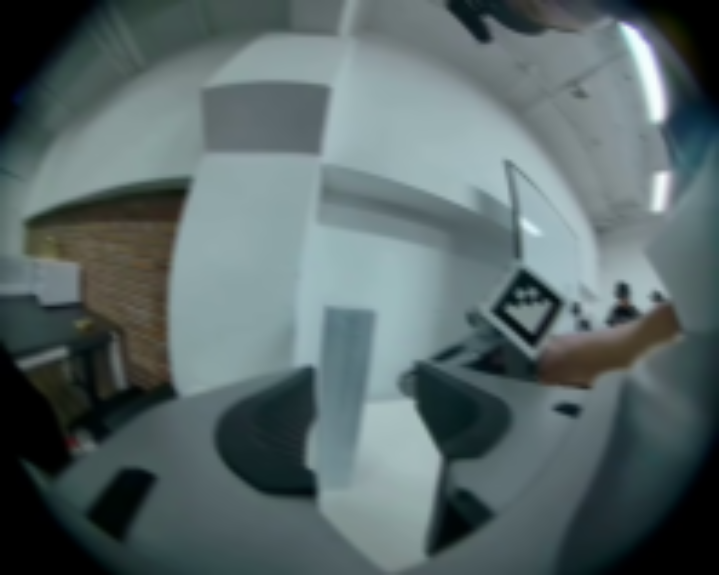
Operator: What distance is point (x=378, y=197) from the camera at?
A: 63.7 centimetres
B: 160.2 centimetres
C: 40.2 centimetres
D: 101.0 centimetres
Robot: A: 63.7 centimetres
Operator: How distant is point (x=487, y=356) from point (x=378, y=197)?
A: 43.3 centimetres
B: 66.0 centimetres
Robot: B: 66.0 centimetres
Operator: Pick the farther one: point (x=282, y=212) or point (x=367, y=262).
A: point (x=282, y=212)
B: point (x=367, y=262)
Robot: B: point (x=367, y=262)
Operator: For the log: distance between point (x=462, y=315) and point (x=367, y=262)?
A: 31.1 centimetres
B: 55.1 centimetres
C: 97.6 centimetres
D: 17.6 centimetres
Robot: B: 55.1 centimetres
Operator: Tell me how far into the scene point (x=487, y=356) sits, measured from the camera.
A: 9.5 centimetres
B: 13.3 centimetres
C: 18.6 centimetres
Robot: B: 13.3 centimetres
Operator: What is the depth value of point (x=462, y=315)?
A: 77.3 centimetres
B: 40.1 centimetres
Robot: A: 77.3 centimetres
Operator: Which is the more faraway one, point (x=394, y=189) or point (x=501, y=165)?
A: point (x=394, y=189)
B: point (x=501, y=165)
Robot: B: point (x=501, y=165)
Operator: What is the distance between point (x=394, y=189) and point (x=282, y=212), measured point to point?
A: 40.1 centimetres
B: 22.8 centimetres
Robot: A: 40.1 centimetres
